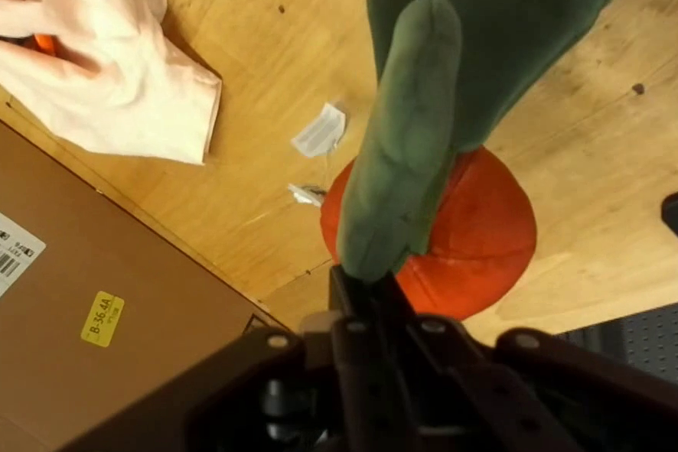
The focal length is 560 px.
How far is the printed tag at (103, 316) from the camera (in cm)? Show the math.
Actual size ≈ 4.5 cm
Opposite edges: (93, 343), (112, 296)
Size in pixels = sqrt((112 - 93)^2 + (343 - 296)^2) = 51 px
Distance = focal length * actual size / size in pixels = 560 * 4.5 / 51 = 49.4 cm
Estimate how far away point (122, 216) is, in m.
0.555
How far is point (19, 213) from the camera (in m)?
0.505
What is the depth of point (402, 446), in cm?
8.3
